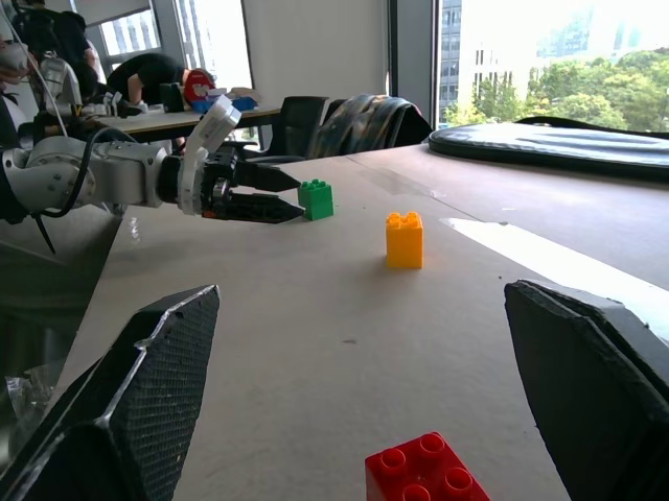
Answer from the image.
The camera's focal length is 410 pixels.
> what depth is the red brick at (423, 476) at
[meters]
Approximately 0.141 m.
> Is the surface at (581, 259) in excess of 0.25 m from the lens? True or false?
true
> How far off is the surface at (561, 325) from whoever took this picture? [meters]
Roughly 0.075 m.
> Checking: how far is the surface at (197, 179) from my camera right now? [meters]
I'd estimate 0.395 m.
> Let me know the depth of the surface at (133, 166). [meters]
0.396 m or so.
